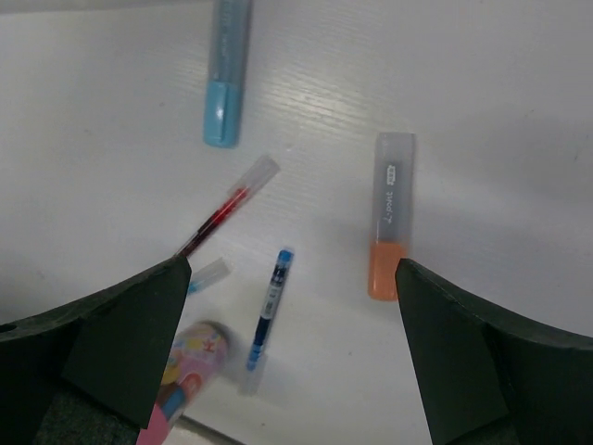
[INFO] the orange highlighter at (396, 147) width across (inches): 1.0
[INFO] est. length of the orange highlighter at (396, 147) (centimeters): 11.4
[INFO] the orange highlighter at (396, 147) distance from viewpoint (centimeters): 24.3
